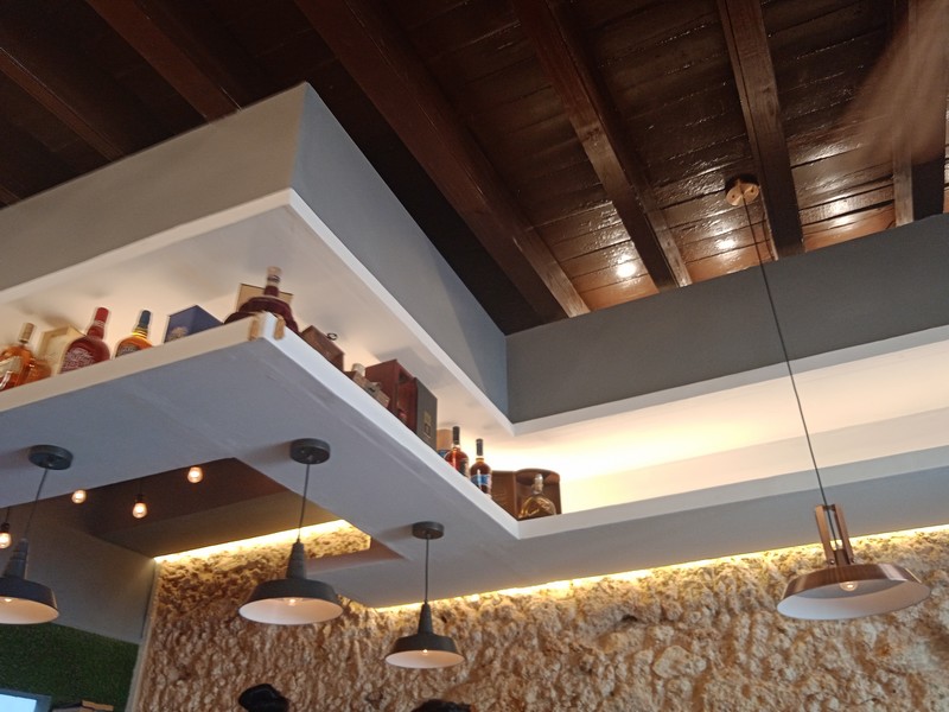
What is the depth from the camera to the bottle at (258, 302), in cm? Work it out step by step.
Edges: (224, 323), (297, 323)
Physical span across the line of sight ≈ 18.3 cm
Span in pixels = 297 − 224 = 73 px
Focal length ≈ 770 px
Distance from the camera = focal length × physical span ÷ span in pixels = 770 × 18.3 ÷ 73 = 193.0 cm
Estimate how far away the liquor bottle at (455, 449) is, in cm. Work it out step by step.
Edges: (452, 426), (467, 476)
Physical span across the line of sight ≈ 18.3 cm
Span in pixels = √((467 − 452)² + (476 − 426)²) = 52 px
Distance from the camera = focal length × physical span ÷ span in pixels = 770 × 18.3 ÷ 52 = 271.0 cm
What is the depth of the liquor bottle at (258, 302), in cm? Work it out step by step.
Edges: (224, 323), (297, 323)
Physical span across the line of sight ≈ 18.3 cm
Span in pixels = 297 − 224 = 73 px
Distance from the camera = focal length × physical span ÷ span in pixels = 770 × 18.3 ÷ 73 = 193.0 cm
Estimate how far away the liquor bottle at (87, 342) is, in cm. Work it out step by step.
Edges: (108, 310), (59, 373)
Physical span across the line of sight ≈ 21.6 cm
Span in pixels = √((108 − 59)² + (373 − 310)²) = 80 px
Distance from the camera = focal length × physical span ÷ span in pixels = 770 × 21.6 ÷ 80 = 207.9 cm
